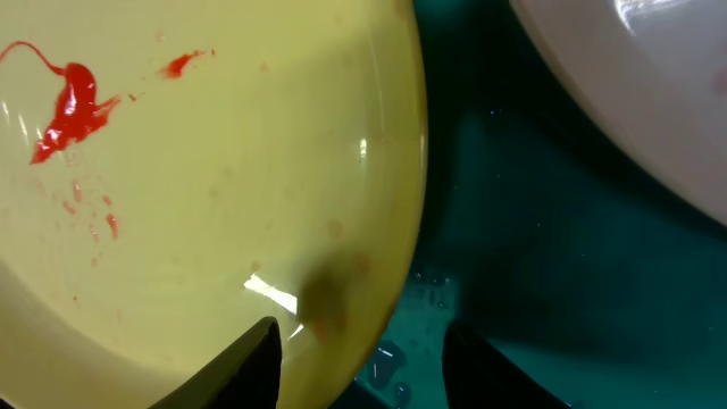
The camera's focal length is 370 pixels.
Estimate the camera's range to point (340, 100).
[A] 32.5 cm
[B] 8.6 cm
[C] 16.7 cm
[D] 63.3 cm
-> B
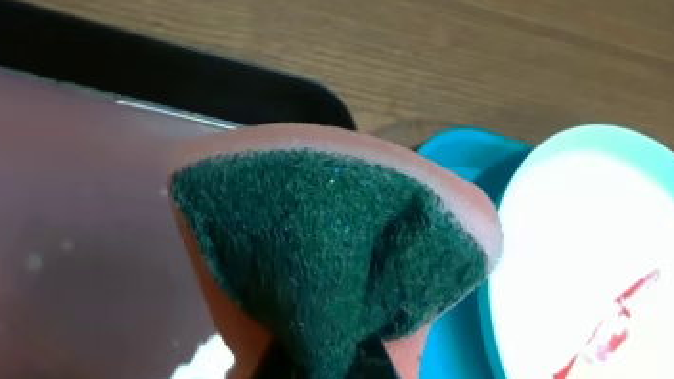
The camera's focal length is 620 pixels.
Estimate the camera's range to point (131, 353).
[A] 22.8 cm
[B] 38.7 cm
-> A
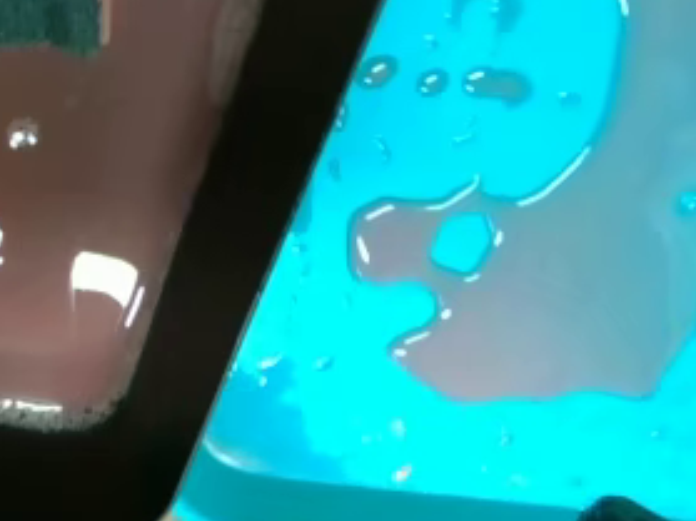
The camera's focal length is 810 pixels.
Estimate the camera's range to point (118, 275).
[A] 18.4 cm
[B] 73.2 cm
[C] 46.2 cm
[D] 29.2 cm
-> A
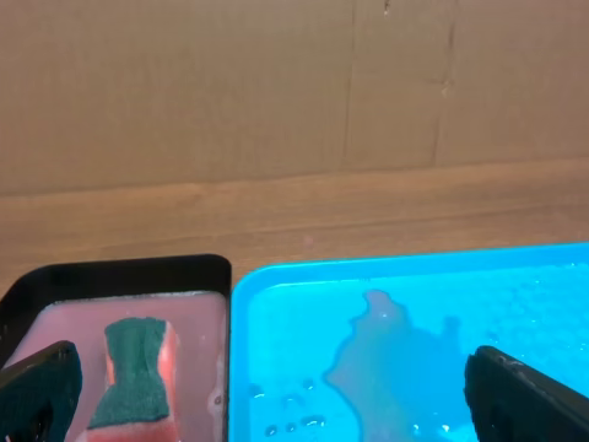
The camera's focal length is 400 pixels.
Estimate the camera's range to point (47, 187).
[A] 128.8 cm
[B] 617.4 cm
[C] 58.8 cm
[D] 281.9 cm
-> C
